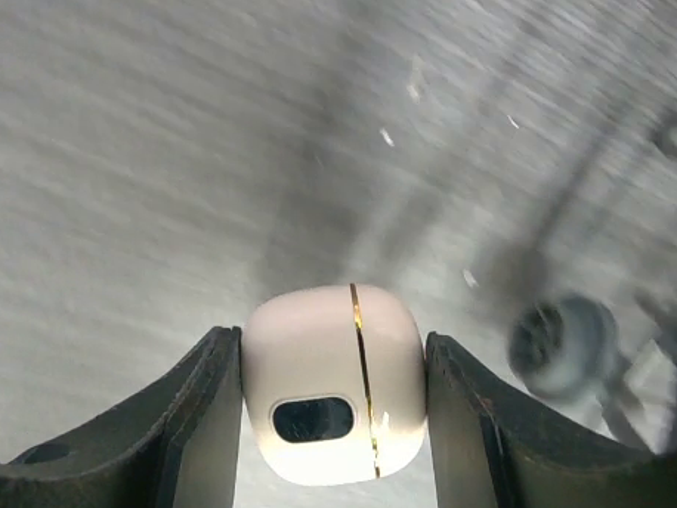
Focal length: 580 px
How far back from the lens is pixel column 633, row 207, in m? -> 0.187 m.
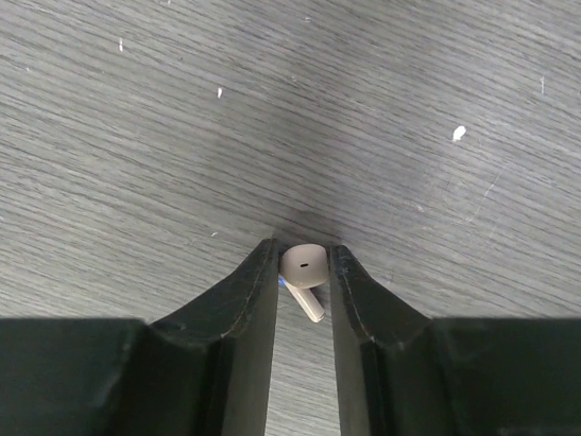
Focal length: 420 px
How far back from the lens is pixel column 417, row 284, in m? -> 0.151 m.
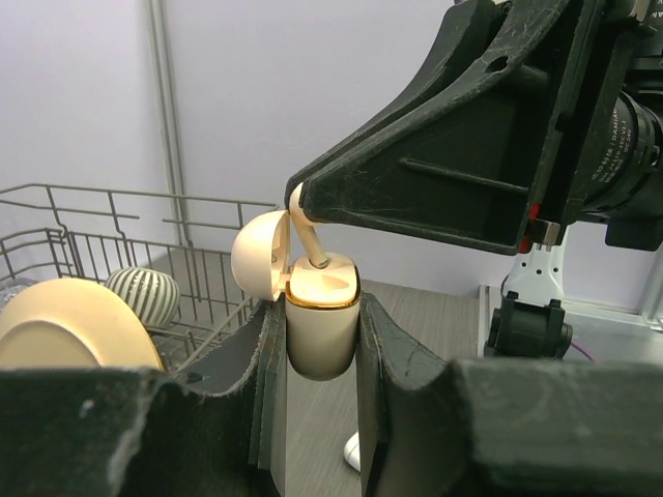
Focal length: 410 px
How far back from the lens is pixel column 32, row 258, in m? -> 0.666 m.
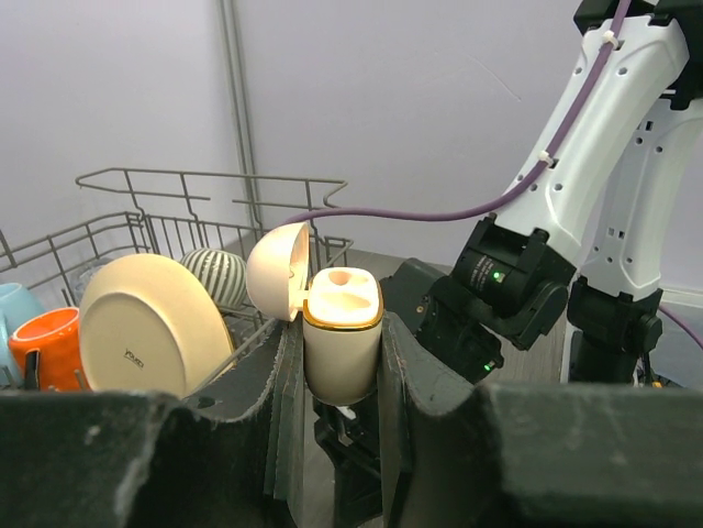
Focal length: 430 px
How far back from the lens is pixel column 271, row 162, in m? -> 1.002 m.
